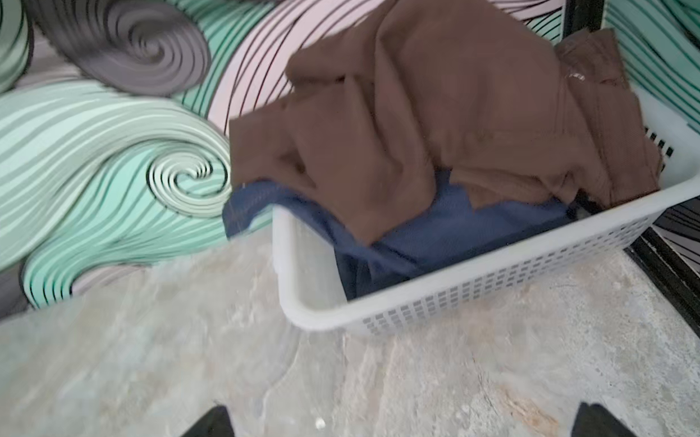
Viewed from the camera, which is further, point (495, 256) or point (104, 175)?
point (104, 175)

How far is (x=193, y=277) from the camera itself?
0.497 m

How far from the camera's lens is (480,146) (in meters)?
0.307

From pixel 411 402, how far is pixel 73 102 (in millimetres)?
428

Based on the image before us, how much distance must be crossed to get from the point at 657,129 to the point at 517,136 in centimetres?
13.1

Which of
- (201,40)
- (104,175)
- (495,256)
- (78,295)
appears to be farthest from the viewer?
(78,295)

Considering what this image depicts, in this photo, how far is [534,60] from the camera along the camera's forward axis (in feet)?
0.968

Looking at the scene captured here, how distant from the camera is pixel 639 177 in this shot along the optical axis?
271 millimetres

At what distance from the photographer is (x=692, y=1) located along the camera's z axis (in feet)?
0.891

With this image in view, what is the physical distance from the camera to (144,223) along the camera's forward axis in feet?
1.723

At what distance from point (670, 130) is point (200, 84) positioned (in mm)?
452

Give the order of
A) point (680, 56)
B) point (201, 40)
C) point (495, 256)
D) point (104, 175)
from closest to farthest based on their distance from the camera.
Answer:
point (495, 256), point (680, 56), point (201, 40), point (104, 175)

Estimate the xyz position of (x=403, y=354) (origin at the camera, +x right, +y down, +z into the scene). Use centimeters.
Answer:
(5.2, 11.6, 34.4)

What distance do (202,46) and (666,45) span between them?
446mm

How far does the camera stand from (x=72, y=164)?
0.465 meters

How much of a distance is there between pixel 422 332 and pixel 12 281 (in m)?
0.533

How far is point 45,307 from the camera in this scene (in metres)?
0.546

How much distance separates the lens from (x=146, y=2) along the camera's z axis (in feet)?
1.210

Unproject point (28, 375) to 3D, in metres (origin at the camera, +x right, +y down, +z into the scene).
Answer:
(-0.347, 0.161, 0.476)

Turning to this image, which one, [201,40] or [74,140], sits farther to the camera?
[74,140]

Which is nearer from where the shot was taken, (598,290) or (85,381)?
(598,290)

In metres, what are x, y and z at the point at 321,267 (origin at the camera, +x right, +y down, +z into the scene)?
(-0.022, 0.042, 0.352)

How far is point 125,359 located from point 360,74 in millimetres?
376
